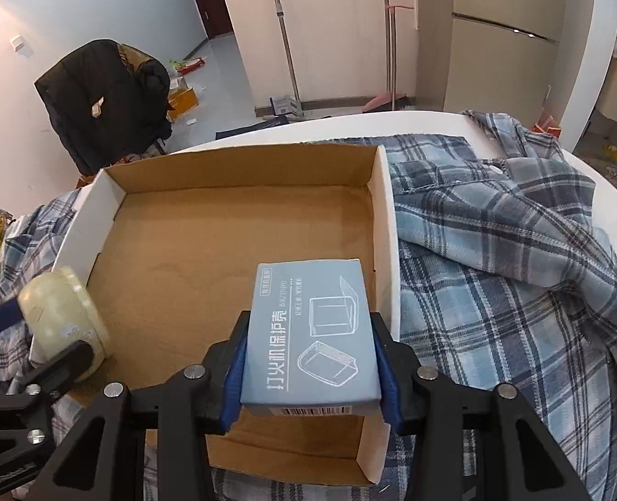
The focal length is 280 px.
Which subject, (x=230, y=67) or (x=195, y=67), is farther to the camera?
(x=195, y=67)

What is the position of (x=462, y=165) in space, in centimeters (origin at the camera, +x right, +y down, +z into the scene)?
(12.0, -6.6, 18.9)

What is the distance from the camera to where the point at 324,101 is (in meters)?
1.441

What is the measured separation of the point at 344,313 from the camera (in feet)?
0.333

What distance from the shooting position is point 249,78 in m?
1.348

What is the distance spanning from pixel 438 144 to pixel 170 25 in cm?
354.8

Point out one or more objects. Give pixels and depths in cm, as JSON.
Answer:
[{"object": "blue-grey carton", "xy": [313, 334], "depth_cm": 9.6}, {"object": "plaid shirt", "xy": [515, 261], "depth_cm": 14.1}]

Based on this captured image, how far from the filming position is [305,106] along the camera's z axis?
1.474 m

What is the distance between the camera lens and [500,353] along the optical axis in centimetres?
13.2

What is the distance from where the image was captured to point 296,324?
10.0 centimetres

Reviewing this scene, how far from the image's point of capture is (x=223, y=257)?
185mm

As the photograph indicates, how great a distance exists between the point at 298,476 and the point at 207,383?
6.4cm

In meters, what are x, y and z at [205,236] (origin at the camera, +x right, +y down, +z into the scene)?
(-0.075, -0.010, 0.195)

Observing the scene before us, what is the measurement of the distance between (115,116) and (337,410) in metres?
1.381

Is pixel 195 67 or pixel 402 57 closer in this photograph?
pixel 402 57

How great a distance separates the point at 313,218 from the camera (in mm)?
191

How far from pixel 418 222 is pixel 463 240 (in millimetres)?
33

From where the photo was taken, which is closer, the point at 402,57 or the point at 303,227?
the point at 303,227
